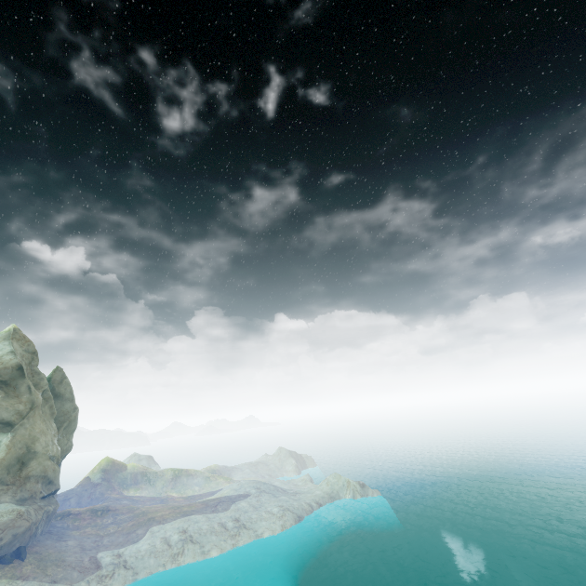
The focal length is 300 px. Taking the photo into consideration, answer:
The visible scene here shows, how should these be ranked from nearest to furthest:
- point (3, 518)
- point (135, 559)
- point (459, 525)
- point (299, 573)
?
point (3, 518) → point (135, 559) → point (299, 573) → point (459, 525)

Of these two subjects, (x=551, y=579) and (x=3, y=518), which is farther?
(x=551, y=579)

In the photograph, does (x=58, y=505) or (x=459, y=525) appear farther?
(x=459, y=525)

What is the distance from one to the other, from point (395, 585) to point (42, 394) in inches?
2425

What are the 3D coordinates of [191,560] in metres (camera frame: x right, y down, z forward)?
(-12.57, 33.15, 36.79)

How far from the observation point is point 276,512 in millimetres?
46894

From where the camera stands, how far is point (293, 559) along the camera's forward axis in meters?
40.2

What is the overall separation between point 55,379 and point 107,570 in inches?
1392

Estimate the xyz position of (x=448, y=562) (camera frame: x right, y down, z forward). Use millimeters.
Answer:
(25005, 43208, 47314)

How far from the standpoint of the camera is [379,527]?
50931 millimetres

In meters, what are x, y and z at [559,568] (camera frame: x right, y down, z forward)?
(39.80, 41.21, 43.94)

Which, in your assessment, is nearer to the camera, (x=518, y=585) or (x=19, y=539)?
(x=19, y=539)

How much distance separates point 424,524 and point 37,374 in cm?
8265

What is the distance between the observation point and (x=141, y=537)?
129 feet

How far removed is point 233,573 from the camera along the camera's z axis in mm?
35245

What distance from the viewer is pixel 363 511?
53295 millimetres

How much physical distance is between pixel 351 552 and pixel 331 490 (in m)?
9.70

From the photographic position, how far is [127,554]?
119 ft

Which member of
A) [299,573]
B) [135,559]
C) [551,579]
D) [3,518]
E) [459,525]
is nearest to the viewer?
[3,518]

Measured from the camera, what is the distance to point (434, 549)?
169 feet

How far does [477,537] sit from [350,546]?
90.4ft

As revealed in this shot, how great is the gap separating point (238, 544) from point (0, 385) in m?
40.5

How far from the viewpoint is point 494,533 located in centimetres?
5769
